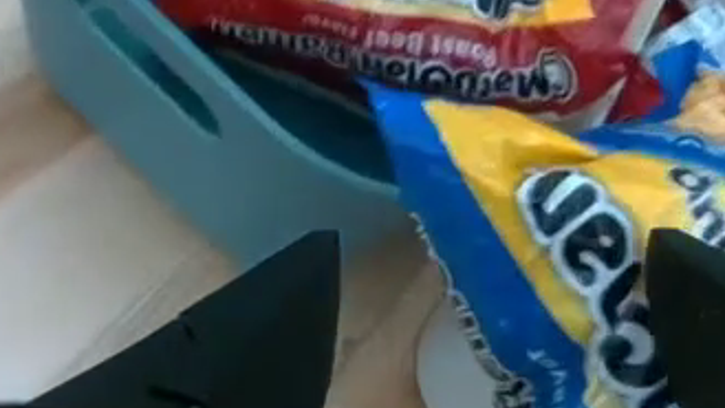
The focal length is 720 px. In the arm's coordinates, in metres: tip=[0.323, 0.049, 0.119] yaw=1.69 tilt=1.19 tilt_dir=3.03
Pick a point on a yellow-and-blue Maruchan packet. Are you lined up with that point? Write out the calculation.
Yellow-and-blue Maruchan packet: at (540, 201)
Spot straight below the gripper: (493, 264)
Error right in the picture ≈ 0.002 m
Error up in the picture ≈ 0.005 m
Picture right, in the arm's axes = (cos(yaw), sin(yaw)) = (cos(1.69), sin(1.69)) = (-0.119, 0.993)
Picture up, in the arm's axes = (-sin(yaw), cos(yaw)) = (-0.993, -0.119)
Move = error right * picture right + error up * picture up = 0.002 * (-0.119, 0.993) + 0.005 * (-0.993, -0.119) = (-0.005, 0.001) m
New position = tip + move = (0.323, 0.049) + (-0.005, 0.001) = (0.318, 0.050) m
Distance to move = sqrt((-0.005)^2 + 0.001^2) = 0.005 m
Lined up (within 0.02 m)? 0.005 < 0.02, so yes
